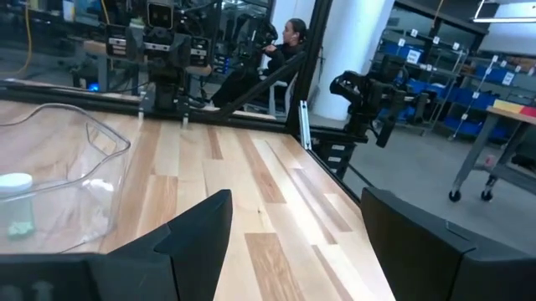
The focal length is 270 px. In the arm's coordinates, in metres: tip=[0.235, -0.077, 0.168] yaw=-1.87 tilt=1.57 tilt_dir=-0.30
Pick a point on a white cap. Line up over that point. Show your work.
White cap: pixel (15, 182)
Going straight down, the gripper lands: below the image
Error right in the image ≈ -0.235 m
Error up in the image ≈ 0.135 m
Image right, in the arm's axes = (cos(yaw), sin(yaw)) = (cos(-1.87), sin(-1.87)) = (-0.295, -0.956)
Image up, in the arm's axes = (-sin(yaw), cos(yaw)) = (0.956, -0.295)
Move = error right × image right + error up × image up = -0.235 × (-0.295, -0.956) + 0.135 × (0.956, -0.295) = (0.198, 0.185) m
New position = tip + move = (0.235, -0.077) + (0.198, 0.185) = (0.433, 0.108) m
Distance to move = √(0.198² + 0.185²) = 0.271 m
Lined up already (within 0.02 m)? 0.271 ≥ 0.02, so no
